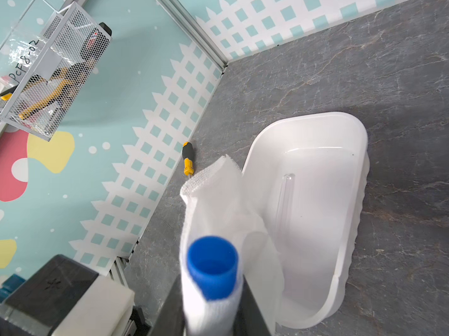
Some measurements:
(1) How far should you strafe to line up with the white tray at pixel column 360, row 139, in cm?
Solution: right by 17.2 cm
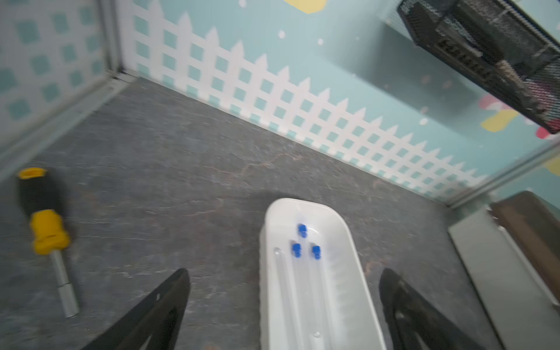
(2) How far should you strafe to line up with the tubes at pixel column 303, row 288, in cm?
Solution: right by 3.4 cm
